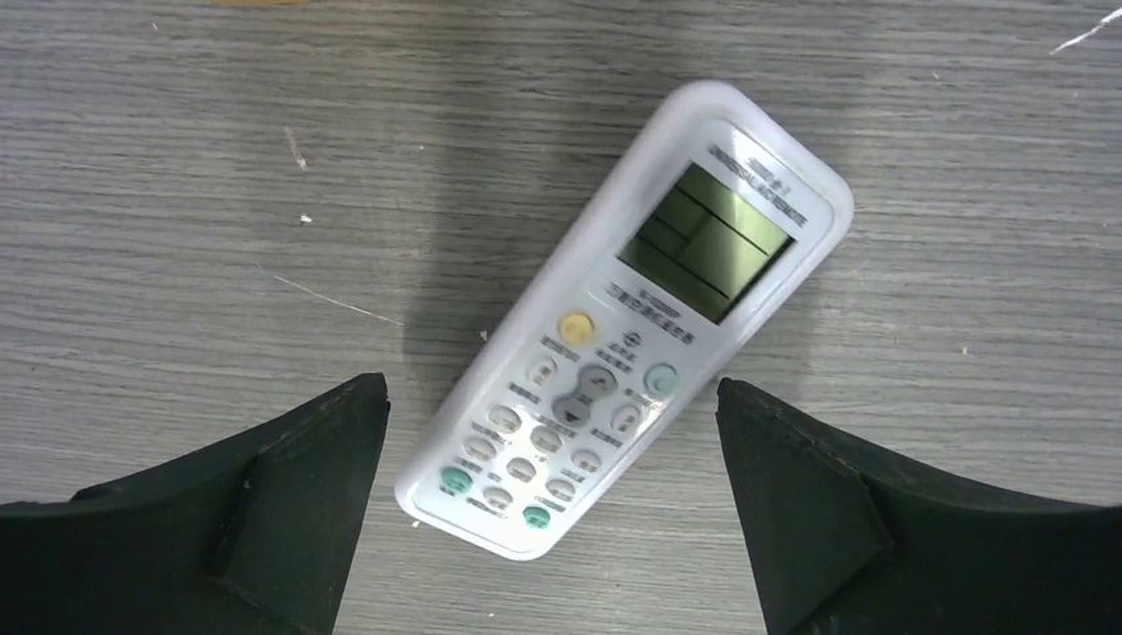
In the real world, how long is the remote at (x=715, y=218) in millimetres? Number only.
131
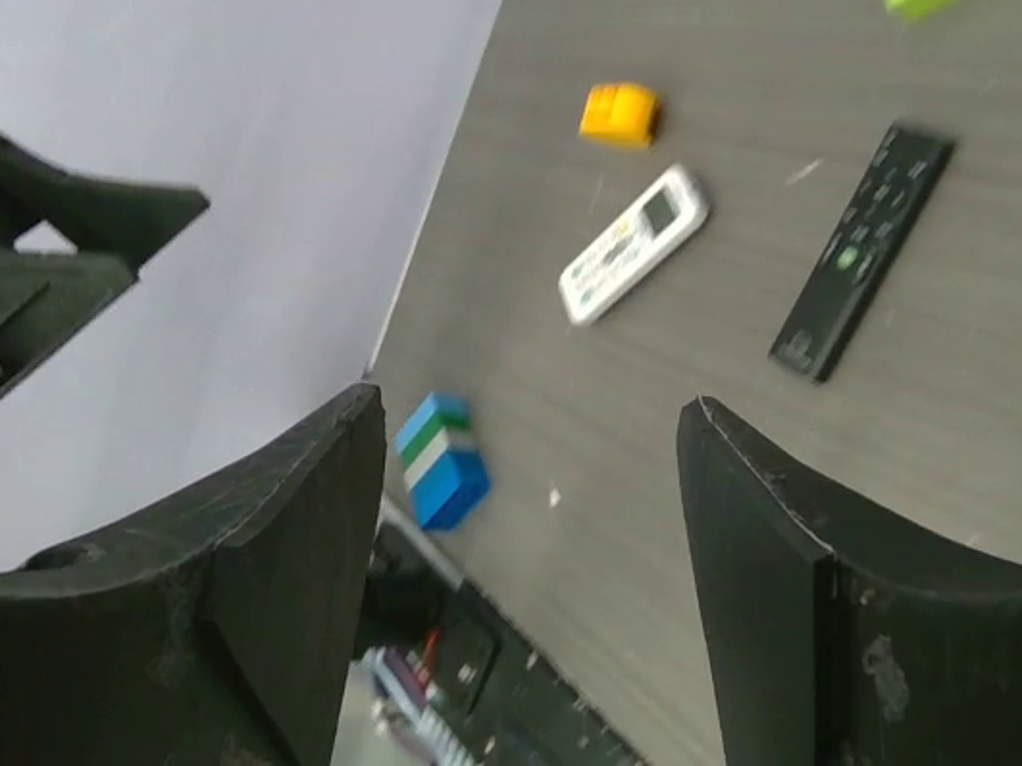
In the real world, how long is the black remote control at (x=913, y=154) in millimetres? Number only.
150
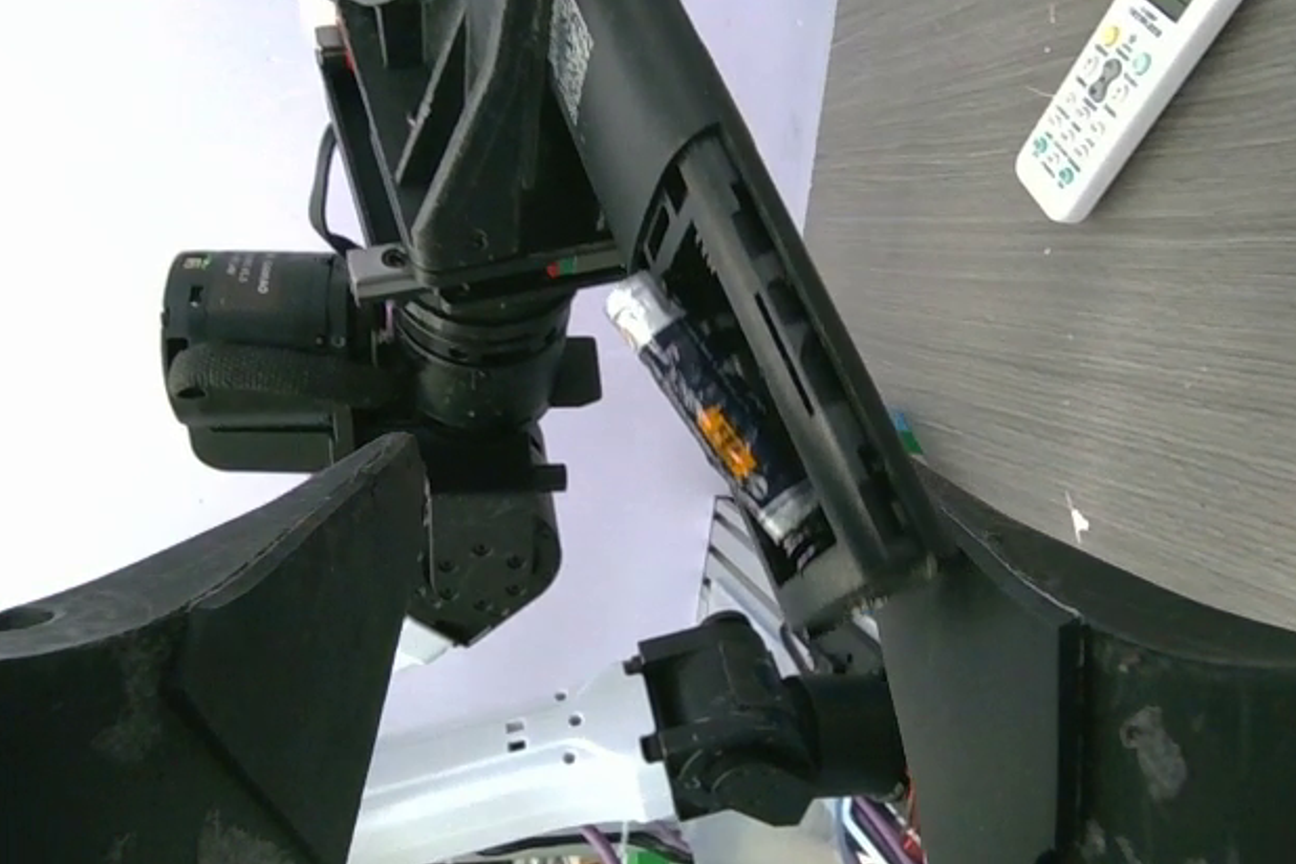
In the real world, how long is the dark battery at (x=741, y=437) in millimetres? Number only.
45
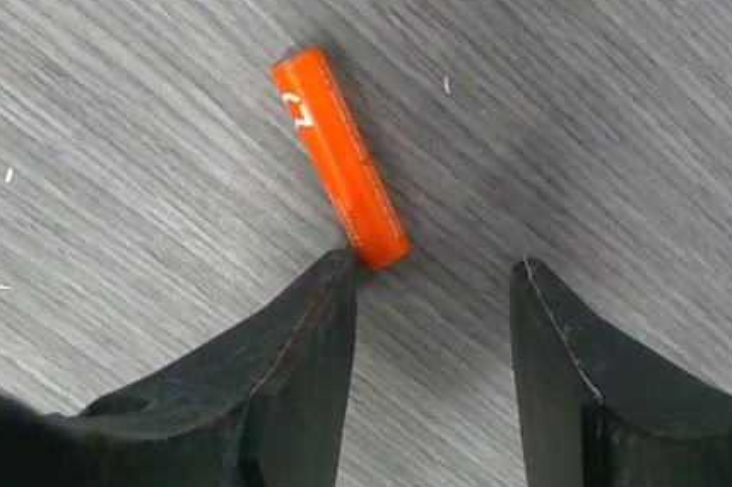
In the real world, how long is the orange battery at (x=303, y=72) in millimetres? Number only.
44
